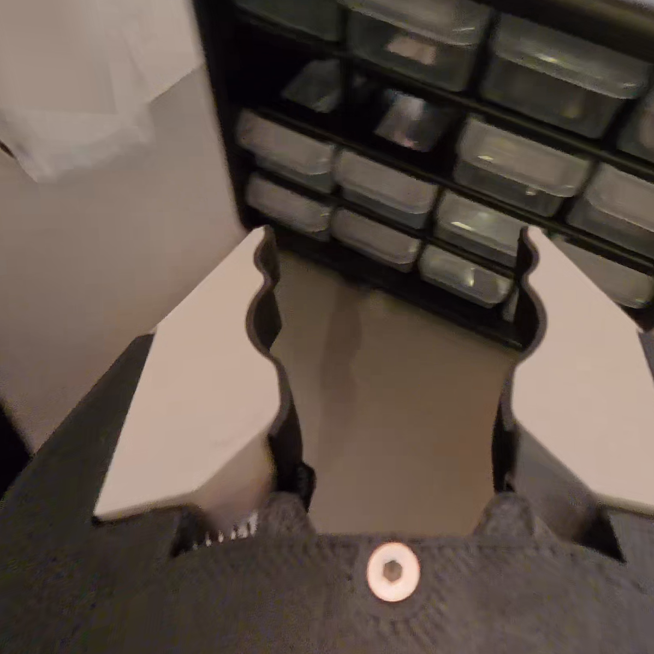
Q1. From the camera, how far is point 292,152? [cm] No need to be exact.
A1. 24

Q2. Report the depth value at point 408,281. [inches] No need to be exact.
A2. 12

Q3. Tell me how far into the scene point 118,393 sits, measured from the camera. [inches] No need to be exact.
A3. 3

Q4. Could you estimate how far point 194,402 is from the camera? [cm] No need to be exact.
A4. 8

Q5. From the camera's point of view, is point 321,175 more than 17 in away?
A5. no

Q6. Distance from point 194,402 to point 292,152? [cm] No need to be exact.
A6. 19

